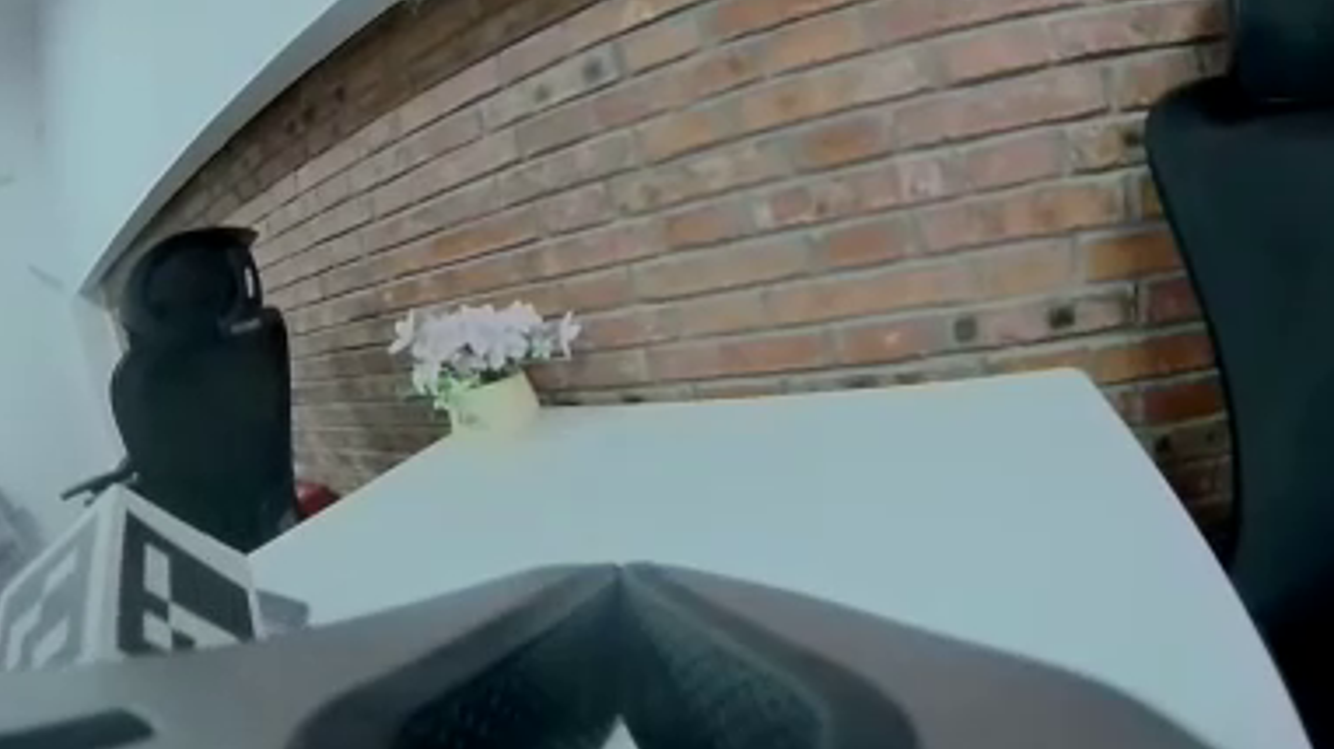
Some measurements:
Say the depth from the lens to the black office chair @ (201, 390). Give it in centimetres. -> 68.3
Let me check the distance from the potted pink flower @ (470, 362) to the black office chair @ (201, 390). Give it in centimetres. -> 45.2
